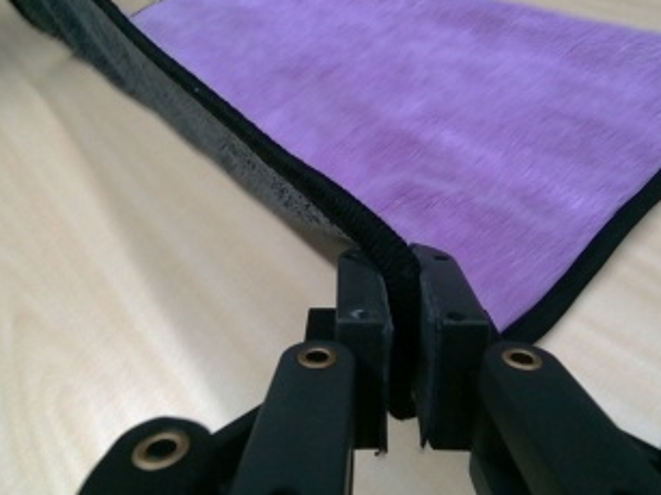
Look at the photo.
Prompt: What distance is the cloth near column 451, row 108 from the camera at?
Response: Close to 239 mm.

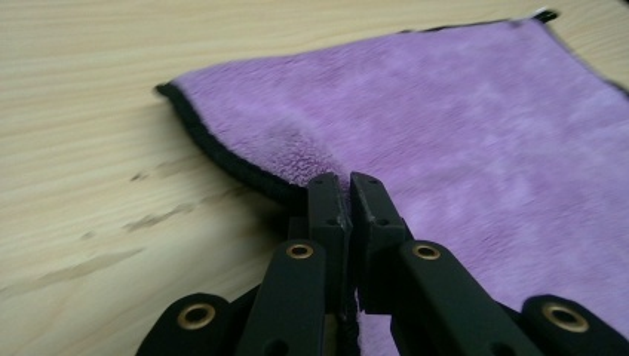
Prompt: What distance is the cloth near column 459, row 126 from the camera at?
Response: Close to 229 mm.

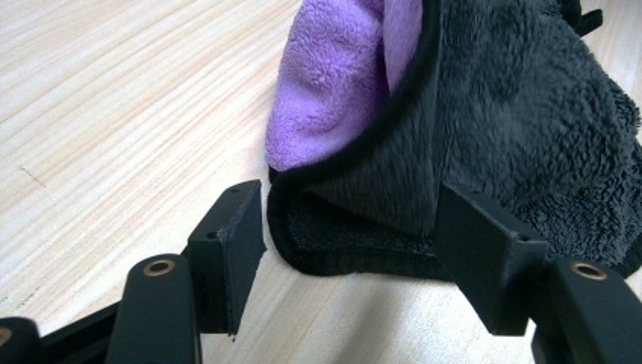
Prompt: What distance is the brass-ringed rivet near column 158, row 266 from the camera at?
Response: Close to 67 mm.

